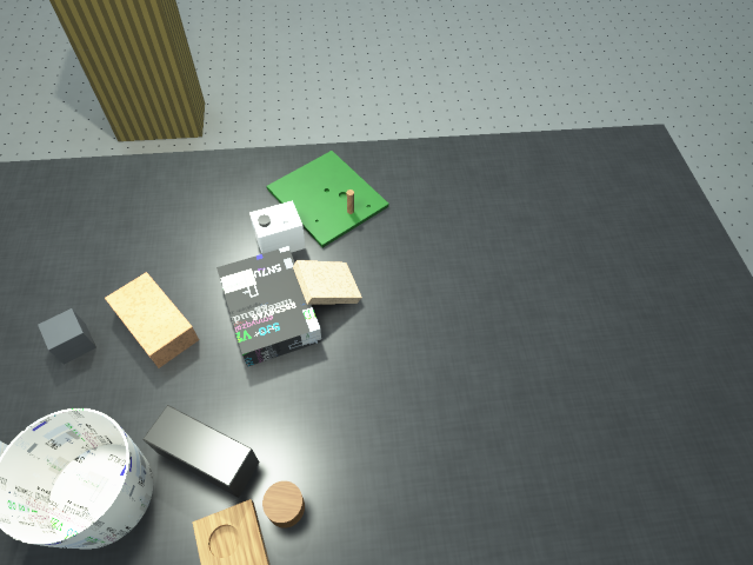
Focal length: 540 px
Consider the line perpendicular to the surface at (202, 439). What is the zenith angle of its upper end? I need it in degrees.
Roughly 0 deg
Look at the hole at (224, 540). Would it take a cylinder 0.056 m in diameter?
No
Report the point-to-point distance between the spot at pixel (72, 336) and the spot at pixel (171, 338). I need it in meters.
Roughly 0.119 m
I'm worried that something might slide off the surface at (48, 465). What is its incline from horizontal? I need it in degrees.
Roughly 85 deg
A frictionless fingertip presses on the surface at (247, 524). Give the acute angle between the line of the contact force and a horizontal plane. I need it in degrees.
Roughly 90 deg
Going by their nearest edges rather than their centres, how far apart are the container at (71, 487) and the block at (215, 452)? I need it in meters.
Roughly 0.008 m
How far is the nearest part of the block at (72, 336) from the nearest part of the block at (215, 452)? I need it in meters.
Roughly 0.159 m
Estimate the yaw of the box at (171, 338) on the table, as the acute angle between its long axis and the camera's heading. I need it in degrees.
Roughly 46 deg
